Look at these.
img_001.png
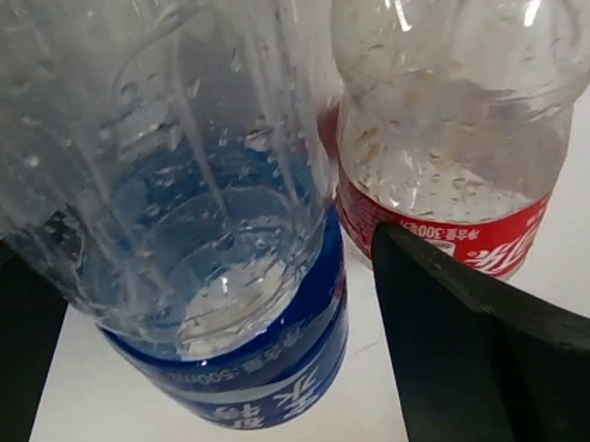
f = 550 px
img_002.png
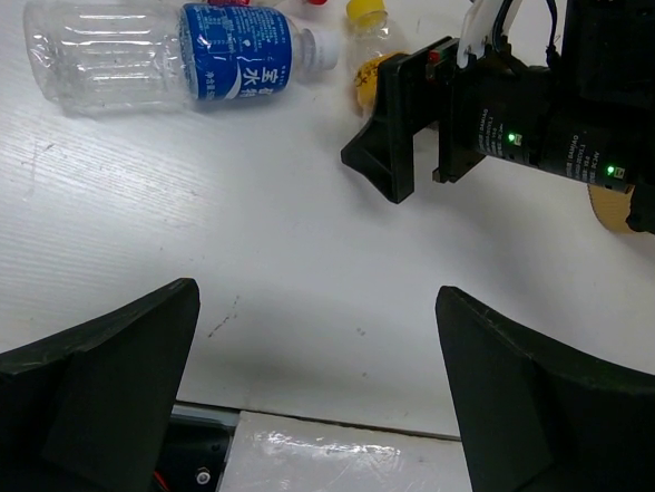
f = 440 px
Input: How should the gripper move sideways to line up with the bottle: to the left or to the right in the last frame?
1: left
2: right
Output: 1
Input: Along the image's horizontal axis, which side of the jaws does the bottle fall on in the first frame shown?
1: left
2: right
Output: 2
